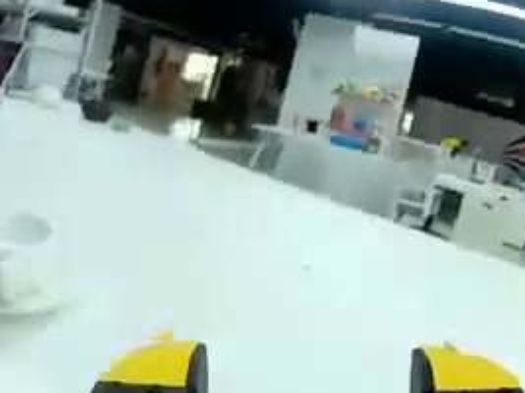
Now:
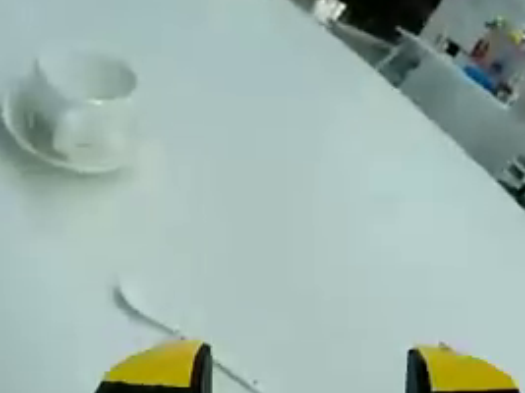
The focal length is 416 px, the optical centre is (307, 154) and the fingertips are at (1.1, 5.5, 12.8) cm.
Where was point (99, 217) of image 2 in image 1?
[57, 347]
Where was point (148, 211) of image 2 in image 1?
[99, 332]
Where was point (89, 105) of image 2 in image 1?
[21, 251]
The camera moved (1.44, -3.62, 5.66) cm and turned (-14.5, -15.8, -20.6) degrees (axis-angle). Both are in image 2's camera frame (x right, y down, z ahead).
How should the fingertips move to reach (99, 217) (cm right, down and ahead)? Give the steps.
In image 1: (57, 347)
Lens distortion: too large to triangulate
Depth by eye ≈ 30.8 cm
Right of the camera ≈ -17.0 cm
Down from the camera ≈ 5.1 cm
Offset = (right, down, depth) - fingertips = (-17.0, 5.1, 30.8) - (1.1, 5.5, 12.8) = (-18.1, -0.4, 18.0) cm
If I closed now, would that point be between the fingertips? no
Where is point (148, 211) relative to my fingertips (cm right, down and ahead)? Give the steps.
In image 1: (99, 332)
Lens distortion: too large to triangulate
Depth by eye ≈ 34.6 cm
Right of the camera ≈ -14.0 cm
Down from the camera ≈ 5.0 cm
Offset = (right, down, depth) - fingertips = (-14.0, 5.0, 34.6) - (1.1, 5.5, 12.8) = (-15.1, -0.5, 21.8) cm
If I closed now, would that point be between the fingertips? no
